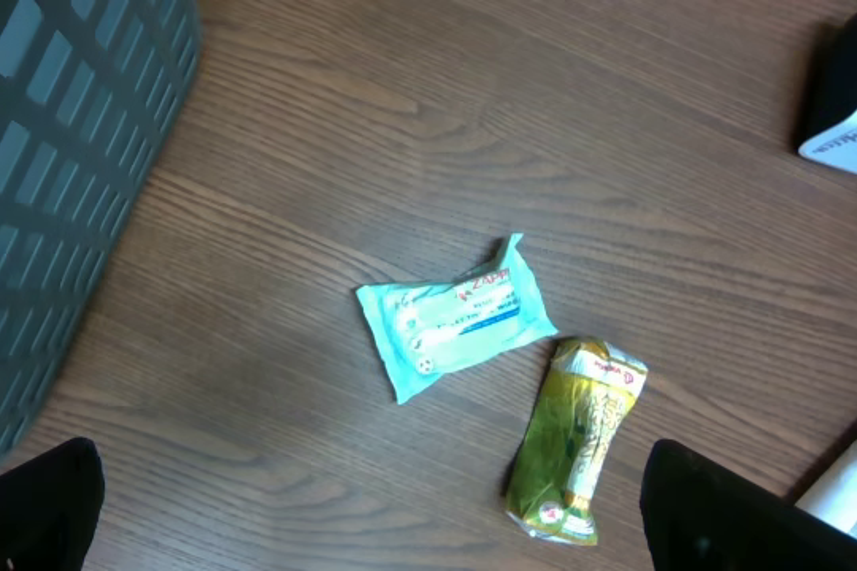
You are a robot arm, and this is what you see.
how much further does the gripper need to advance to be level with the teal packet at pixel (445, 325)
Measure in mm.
Around 232 mm forward.
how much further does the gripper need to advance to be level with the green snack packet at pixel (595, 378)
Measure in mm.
Around 210 mm forward.
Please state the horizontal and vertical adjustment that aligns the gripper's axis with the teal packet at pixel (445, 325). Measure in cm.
The alignment correction needed for the teal packet at pixel (445, 325) in the gripper's own frame is 5.5 cm to the right and 10.6 cm down.
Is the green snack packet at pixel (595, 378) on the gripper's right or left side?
From what I can see, right.
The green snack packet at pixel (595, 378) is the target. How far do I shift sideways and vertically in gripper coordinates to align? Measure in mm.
Shift 154 mm to the right and 133 mm down.
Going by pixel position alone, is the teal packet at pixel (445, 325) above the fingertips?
Yes.
